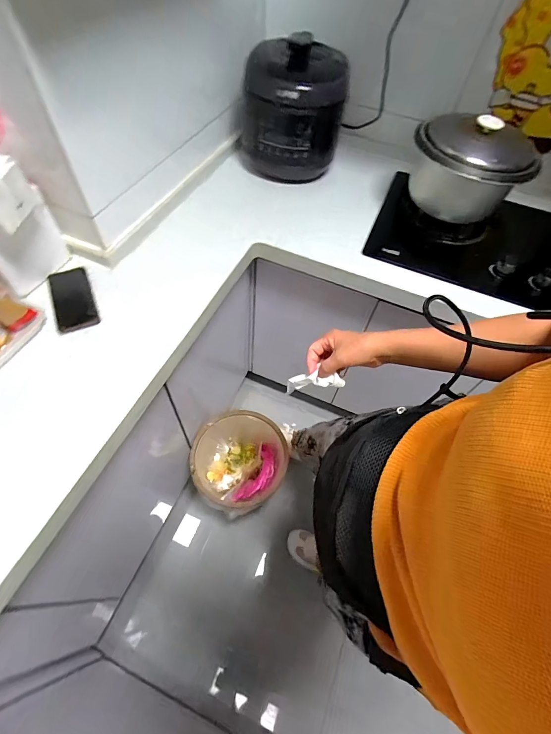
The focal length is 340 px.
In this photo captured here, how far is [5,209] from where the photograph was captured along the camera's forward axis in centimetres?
52.1

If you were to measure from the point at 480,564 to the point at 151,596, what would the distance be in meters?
1.77

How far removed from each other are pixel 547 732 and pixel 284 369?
1.23 metres

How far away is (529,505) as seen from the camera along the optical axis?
0.650 feet

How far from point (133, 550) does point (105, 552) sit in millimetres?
154

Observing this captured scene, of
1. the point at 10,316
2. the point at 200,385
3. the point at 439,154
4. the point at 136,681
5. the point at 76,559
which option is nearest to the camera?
the point at 10,316

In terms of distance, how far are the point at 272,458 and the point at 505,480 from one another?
37.26 inches

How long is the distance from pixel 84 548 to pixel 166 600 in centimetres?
52.6

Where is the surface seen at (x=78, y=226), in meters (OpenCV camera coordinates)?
(-0.396, -0.283, 0.679)

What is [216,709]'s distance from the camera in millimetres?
960

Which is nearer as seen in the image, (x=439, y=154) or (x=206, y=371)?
(x=439, y=154)

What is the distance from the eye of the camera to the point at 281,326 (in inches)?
47.60

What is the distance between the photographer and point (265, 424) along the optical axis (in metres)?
1.12

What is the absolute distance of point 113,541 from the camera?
1859 mm

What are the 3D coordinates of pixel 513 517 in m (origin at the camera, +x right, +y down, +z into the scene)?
(0.142, 0.090, 0.202)

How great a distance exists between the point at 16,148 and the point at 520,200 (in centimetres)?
122.2

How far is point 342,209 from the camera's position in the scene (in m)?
1.06

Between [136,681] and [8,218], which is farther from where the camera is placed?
[136,681]

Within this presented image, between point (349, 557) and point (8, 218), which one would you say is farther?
point (8, 218)

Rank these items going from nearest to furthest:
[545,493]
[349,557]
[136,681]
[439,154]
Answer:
[545,493] → [349,557] → [439,154] → [136,681]

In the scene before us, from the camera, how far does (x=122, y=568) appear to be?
1.82 m

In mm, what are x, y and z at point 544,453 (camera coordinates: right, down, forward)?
(161, 52, 203)

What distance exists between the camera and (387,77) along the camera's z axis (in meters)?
0.91
